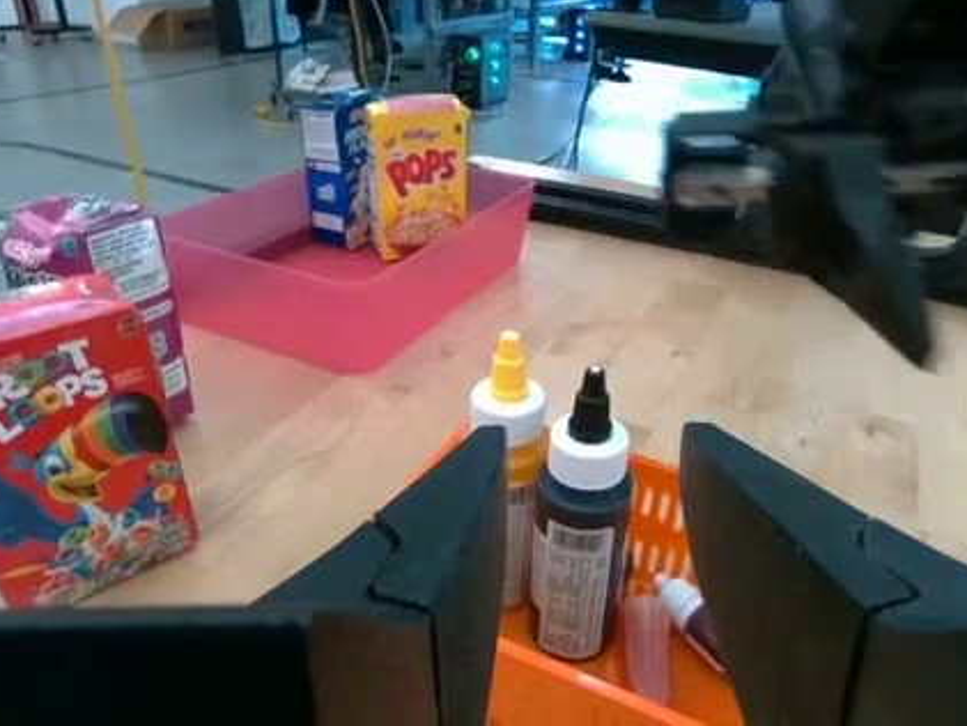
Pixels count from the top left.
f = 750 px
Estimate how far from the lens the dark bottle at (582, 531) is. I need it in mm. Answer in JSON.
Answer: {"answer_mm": 256}
